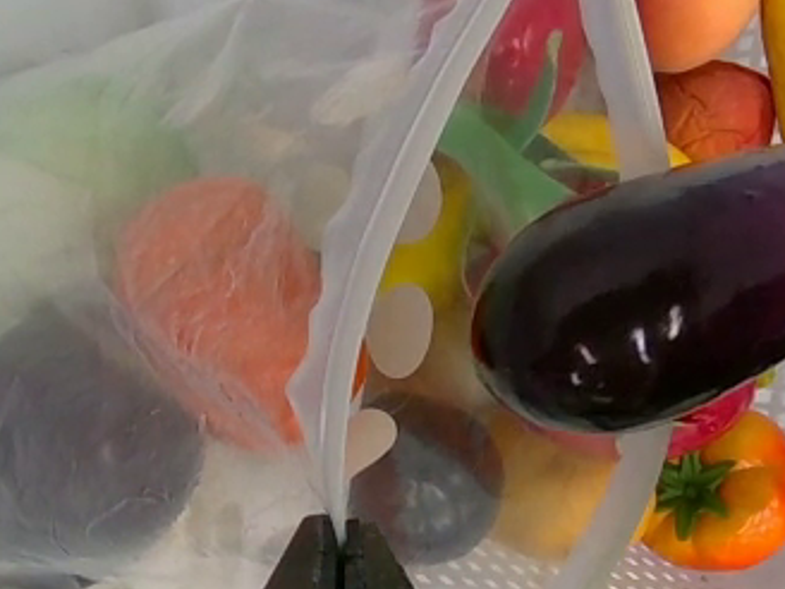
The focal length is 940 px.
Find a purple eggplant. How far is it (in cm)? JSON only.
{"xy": [656, 290], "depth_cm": 16.5}
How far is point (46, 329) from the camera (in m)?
0.272
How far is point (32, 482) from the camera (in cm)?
25.8
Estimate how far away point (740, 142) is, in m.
0.416
